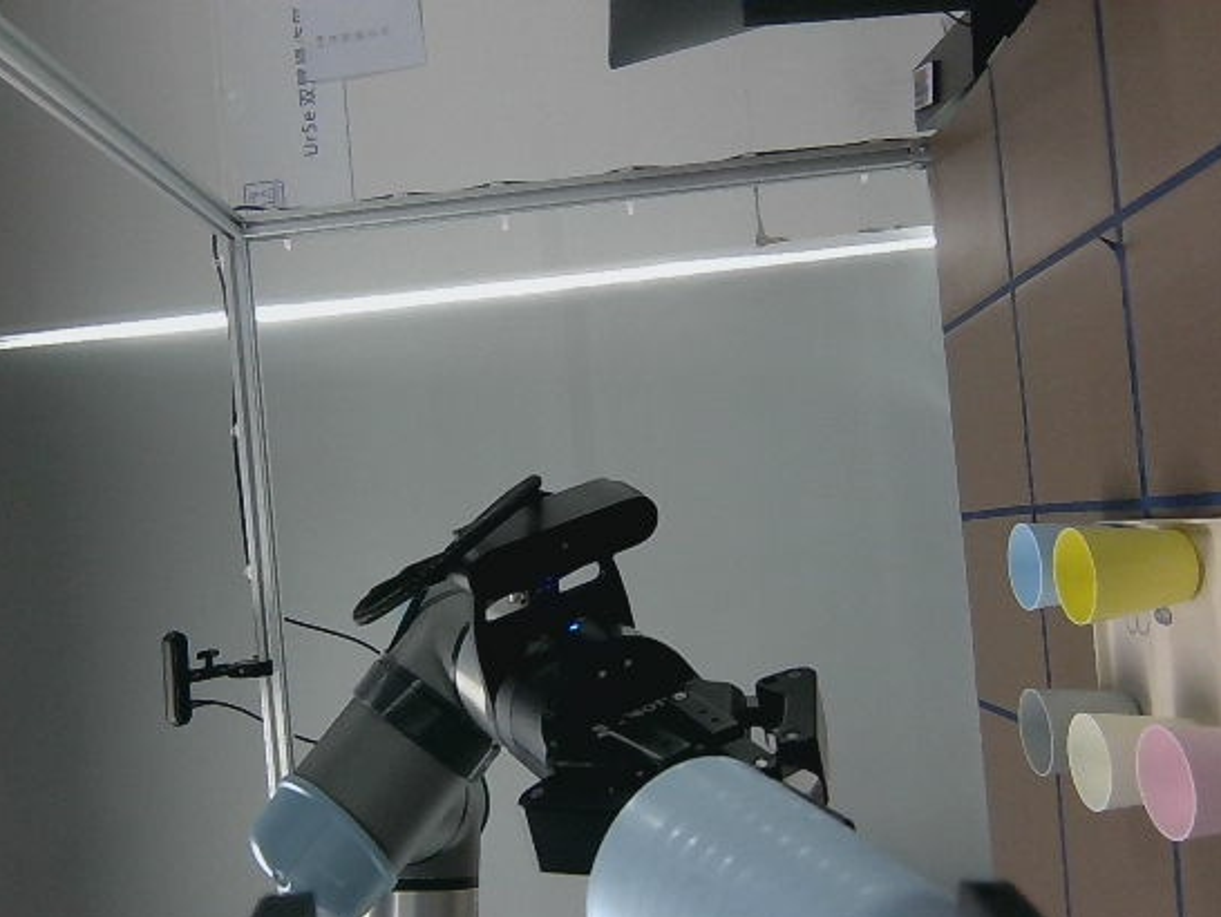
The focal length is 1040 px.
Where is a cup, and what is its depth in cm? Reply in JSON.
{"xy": [1114, 571], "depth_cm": 77.9}
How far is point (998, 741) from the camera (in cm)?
127.6
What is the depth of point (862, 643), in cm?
241.2
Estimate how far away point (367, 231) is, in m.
1.526
